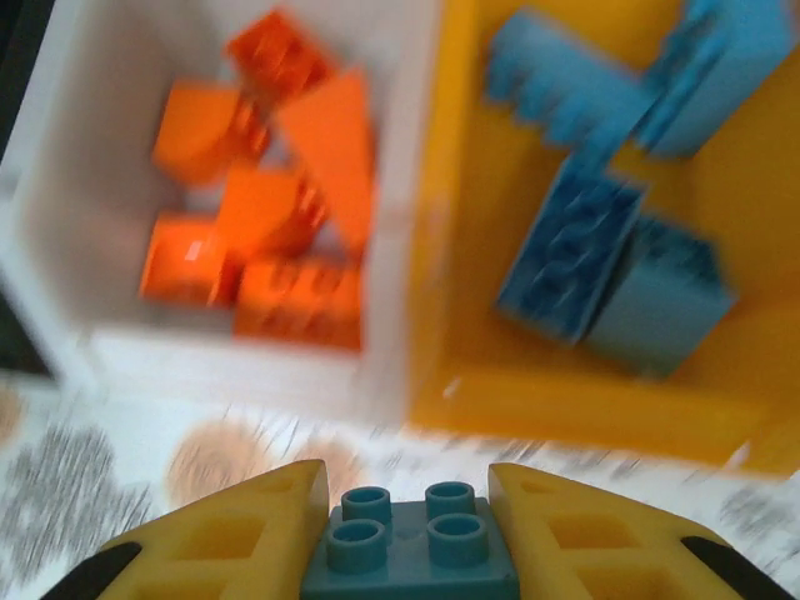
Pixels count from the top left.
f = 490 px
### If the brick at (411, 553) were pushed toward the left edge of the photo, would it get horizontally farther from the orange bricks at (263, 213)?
no

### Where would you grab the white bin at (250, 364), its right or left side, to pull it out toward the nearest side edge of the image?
left

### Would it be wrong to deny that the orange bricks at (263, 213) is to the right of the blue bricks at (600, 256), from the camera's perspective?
no

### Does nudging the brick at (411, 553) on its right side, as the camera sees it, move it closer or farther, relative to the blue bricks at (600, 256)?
farther

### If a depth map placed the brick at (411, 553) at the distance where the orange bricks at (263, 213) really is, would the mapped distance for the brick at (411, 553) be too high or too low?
too high

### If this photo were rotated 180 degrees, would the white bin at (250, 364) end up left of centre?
no

